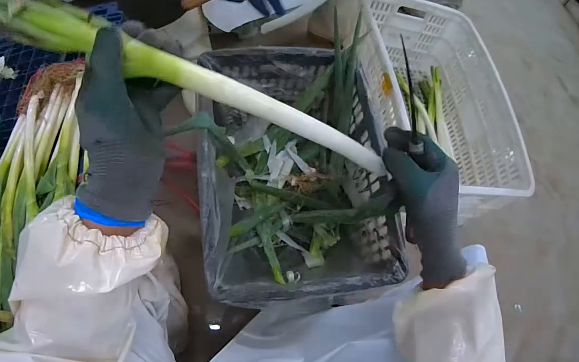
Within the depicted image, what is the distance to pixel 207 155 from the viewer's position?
572mm

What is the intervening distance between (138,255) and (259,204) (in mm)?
521

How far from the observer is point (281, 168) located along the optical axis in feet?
2.54

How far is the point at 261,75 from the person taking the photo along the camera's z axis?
70.1cm

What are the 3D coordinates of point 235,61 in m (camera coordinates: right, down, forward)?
(-0.105, -0.252, 0.654)

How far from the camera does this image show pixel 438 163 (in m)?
0.33

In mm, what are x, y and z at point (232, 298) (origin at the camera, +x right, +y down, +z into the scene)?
(-85, 181, 478)

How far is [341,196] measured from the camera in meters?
0.75

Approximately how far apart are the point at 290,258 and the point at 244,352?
0.894 feet

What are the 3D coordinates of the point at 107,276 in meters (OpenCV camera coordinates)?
(-0.128, 0.067, 0.200)

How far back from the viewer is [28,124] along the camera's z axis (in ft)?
1.88

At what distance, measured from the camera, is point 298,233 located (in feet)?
2.55

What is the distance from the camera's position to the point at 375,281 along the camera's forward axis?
1.701ft

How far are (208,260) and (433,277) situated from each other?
335 millimetres

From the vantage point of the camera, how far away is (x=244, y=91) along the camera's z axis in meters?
0.28
